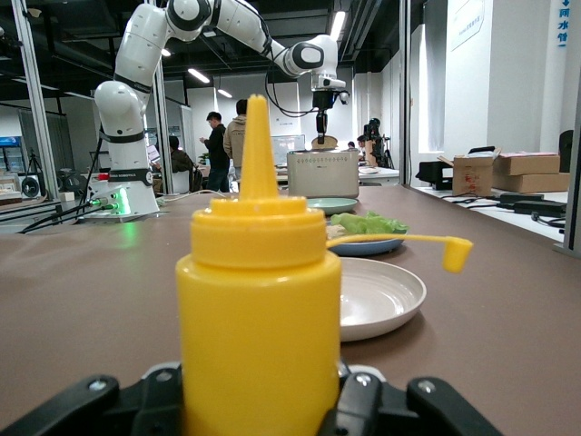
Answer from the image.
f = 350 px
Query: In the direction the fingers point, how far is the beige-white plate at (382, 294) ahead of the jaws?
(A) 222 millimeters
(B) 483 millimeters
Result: A
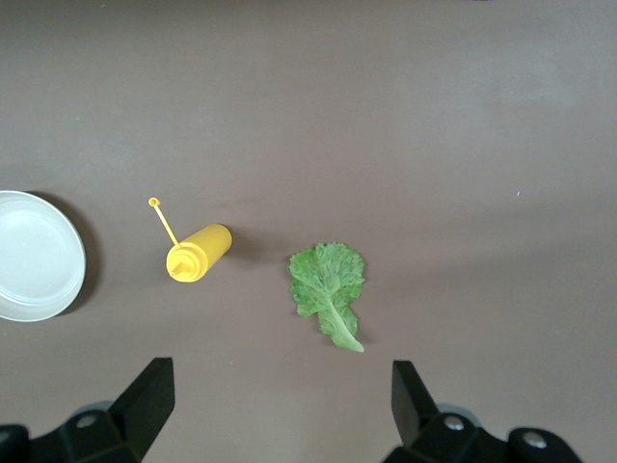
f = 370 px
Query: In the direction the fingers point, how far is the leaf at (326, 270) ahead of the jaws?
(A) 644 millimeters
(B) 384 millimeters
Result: B
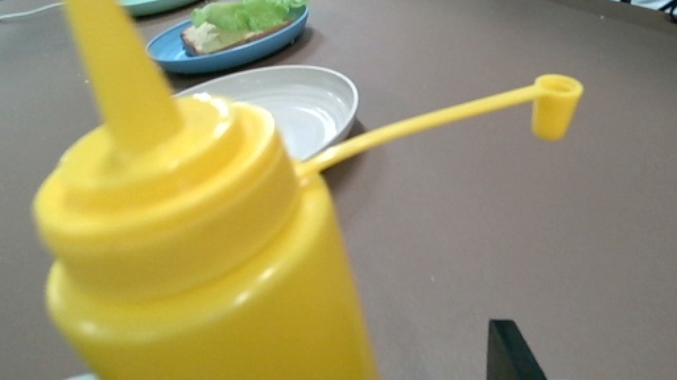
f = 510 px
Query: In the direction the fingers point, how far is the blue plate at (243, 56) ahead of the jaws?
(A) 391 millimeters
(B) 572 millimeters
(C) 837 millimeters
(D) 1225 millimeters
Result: A
